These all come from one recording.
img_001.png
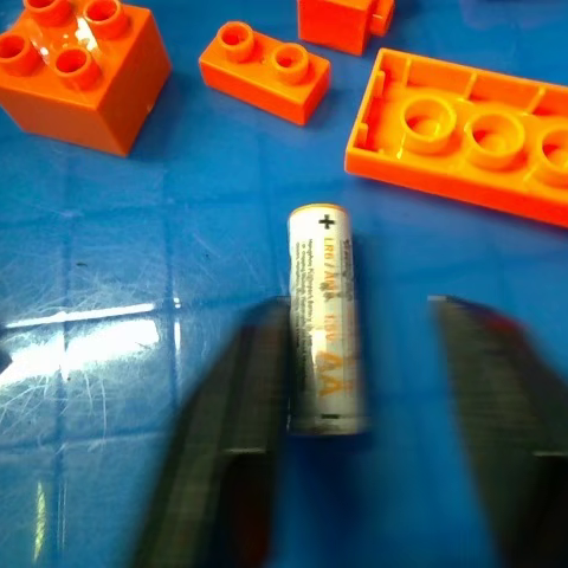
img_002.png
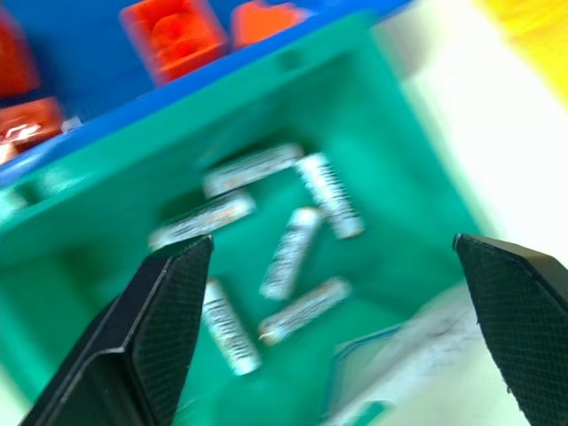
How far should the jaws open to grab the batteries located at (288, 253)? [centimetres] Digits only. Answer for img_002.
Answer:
1.7
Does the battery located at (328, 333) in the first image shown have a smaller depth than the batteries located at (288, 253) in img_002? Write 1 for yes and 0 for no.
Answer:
1
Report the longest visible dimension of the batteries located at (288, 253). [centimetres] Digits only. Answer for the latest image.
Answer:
5.4
